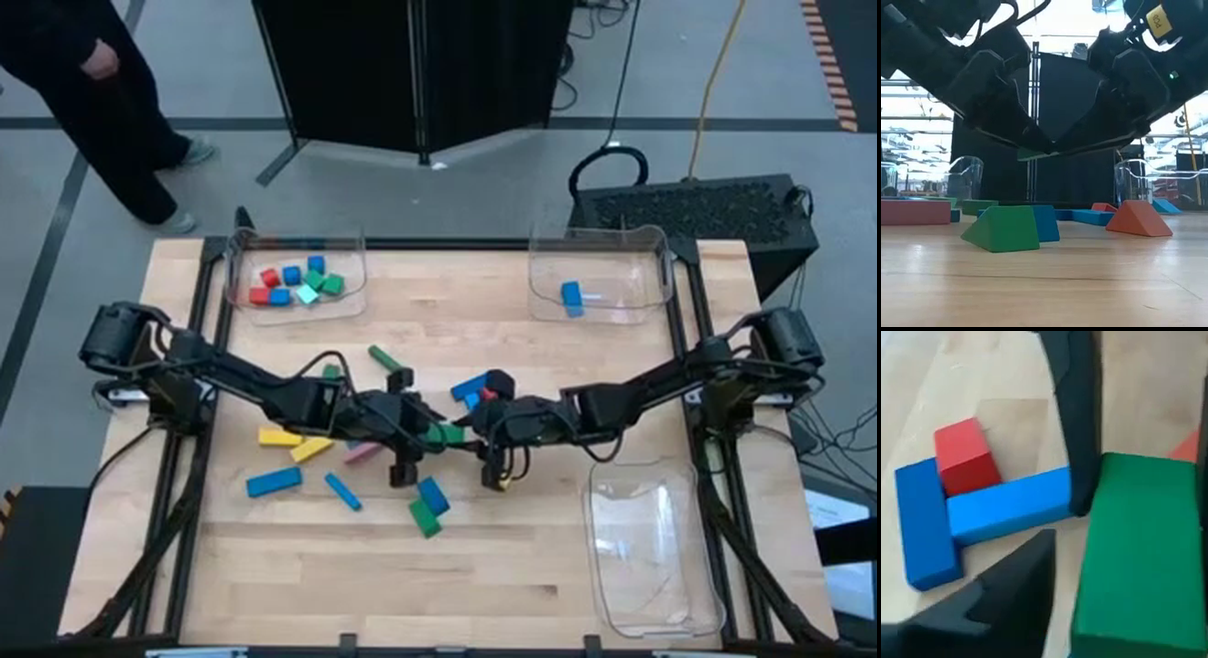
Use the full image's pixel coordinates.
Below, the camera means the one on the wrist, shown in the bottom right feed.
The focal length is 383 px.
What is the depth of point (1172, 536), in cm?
9.6
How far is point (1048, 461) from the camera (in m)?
0.229
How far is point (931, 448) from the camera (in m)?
0.240
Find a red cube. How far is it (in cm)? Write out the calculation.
Position in the image: (964, 455)
Opposite edges: (938, 466), (990, 448)
Span in the image = √((990 − 938)² + (466 − 448)²) = 55 px
Real span ≈ 2.9 cm
Distance from the camera = focal length × real span ÷ span in the image = 383 × 2.9 ÷ 55 = 20.2 cm
